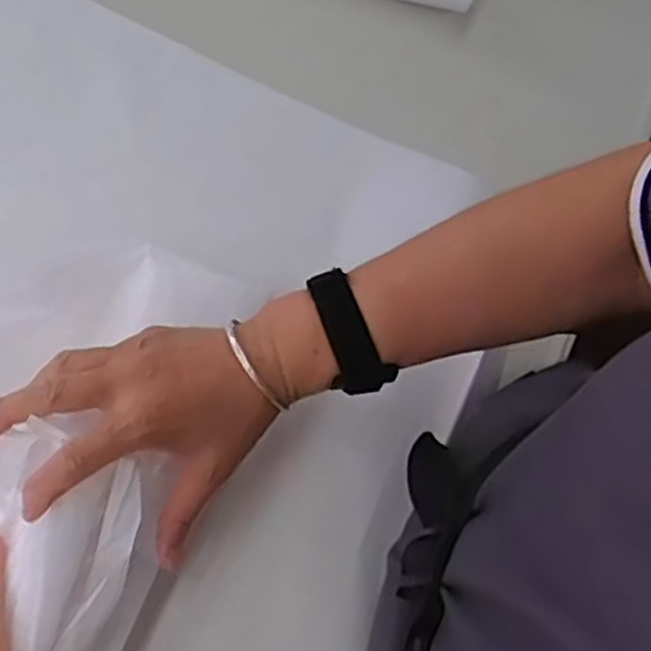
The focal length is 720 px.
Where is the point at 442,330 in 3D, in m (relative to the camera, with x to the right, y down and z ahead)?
(0.060, 0.000, 0.410)

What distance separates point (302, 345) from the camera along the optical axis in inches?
15.89

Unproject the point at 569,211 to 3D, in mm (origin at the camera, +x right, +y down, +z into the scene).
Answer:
(119, -60, 382)

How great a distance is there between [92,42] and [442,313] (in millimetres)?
398

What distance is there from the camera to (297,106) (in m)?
0.601

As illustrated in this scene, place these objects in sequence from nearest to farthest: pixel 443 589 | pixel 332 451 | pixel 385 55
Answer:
pixel 443 589
pixel 332 451
pixel 385 55

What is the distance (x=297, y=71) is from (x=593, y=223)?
1.399ft

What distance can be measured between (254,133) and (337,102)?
0.596ft

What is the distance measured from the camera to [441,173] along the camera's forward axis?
617 mm

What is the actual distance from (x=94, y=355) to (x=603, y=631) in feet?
0.889

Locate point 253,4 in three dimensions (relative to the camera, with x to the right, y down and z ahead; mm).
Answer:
(-69, -321, 680)

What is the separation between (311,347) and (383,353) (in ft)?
0.129

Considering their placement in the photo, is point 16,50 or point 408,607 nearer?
point 408,607

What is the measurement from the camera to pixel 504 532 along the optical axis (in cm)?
32.0

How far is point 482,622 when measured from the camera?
305mm

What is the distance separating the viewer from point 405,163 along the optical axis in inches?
24.18

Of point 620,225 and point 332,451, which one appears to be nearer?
point 620,225

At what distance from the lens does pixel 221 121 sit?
584mm

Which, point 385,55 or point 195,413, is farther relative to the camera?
point 385,55

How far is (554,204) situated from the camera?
38.7cm

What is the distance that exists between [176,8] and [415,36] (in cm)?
24.2

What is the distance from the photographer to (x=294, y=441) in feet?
1.690

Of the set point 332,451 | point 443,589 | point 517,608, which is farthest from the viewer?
point 332,451
